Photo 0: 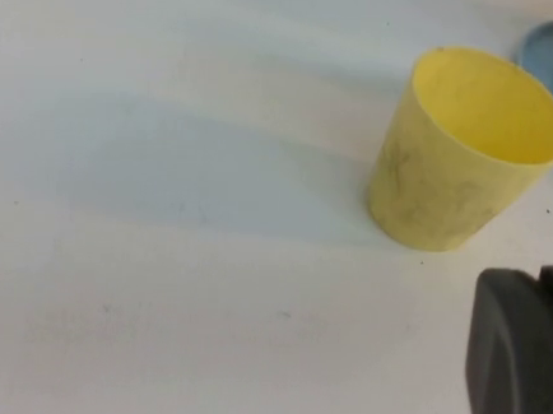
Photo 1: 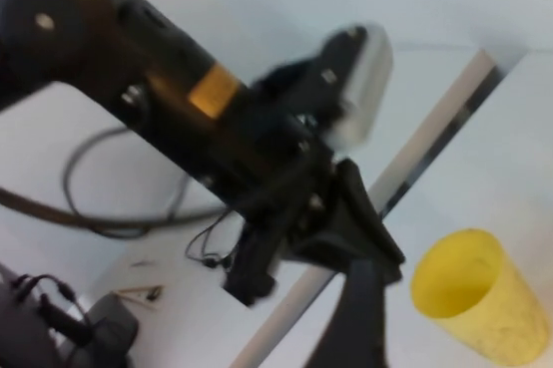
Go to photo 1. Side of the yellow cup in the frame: right.
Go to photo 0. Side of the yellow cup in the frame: right.
